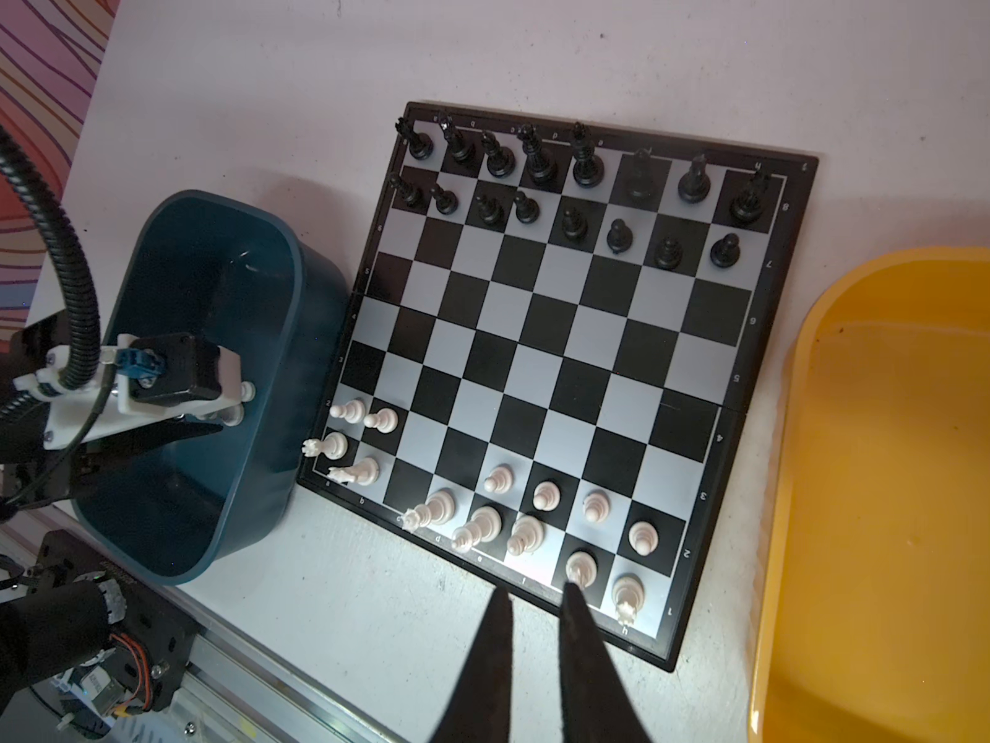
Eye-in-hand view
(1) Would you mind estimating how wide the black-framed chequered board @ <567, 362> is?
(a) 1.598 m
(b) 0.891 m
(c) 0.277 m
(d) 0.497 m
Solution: c
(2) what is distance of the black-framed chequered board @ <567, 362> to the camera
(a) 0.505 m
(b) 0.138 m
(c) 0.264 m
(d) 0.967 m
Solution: c
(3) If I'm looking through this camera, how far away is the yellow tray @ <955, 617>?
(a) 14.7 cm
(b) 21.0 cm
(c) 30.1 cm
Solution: b
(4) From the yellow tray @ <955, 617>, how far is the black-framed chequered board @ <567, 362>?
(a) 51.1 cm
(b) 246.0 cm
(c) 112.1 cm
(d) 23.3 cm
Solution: d
